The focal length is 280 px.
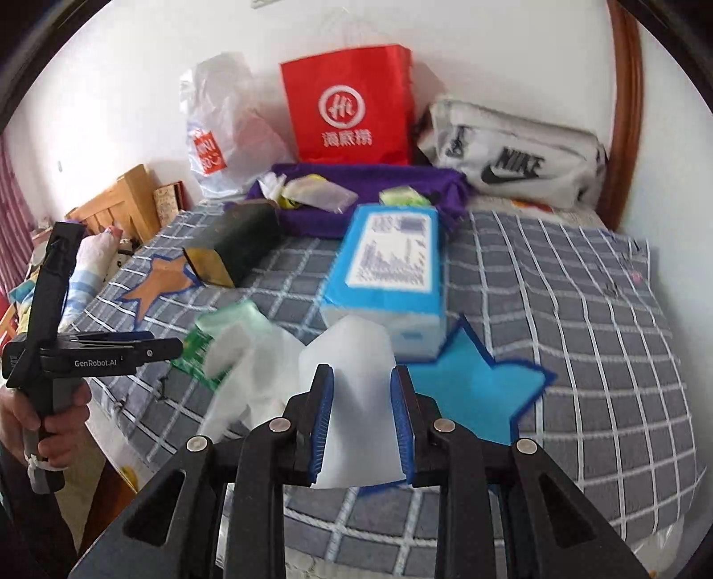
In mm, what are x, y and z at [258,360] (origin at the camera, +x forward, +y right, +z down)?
(201, -81, 45)

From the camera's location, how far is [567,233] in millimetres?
338

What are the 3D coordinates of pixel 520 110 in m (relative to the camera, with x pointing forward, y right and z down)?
(0.343, 0.286, -0.350)

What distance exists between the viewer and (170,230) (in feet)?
1.547

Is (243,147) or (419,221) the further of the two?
(243,147)

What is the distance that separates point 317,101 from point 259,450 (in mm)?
546

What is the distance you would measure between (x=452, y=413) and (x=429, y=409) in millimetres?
114

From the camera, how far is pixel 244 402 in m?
0.185

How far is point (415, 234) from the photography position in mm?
247

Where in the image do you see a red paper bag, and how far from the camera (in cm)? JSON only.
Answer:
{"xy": [352, 107], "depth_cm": 40.5}

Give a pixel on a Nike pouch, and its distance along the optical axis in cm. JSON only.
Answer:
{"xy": [513, 161], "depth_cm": 37.1}

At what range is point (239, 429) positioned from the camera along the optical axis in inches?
7.44

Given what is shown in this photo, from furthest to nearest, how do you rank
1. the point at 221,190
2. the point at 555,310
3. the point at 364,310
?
the point at 221,190 > the point at 555,310 > the point at 364,310

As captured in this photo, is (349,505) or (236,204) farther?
(236,204)

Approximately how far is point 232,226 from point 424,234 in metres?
0.224

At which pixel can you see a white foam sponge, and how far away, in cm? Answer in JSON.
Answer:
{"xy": [352, 370], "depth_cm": 12.1}

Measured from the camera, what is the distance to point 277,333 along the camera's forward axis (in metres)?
0.227

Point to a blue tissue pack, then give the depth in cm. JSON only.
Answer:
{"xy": [392, 267], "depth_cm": 21.7}

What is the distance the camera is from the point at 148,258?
0.401 m

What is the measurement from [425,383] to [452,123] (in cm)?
44.0

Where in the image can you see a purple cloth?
[382,184]

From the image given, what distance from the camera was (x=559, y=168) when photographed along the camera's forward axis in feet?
1.134
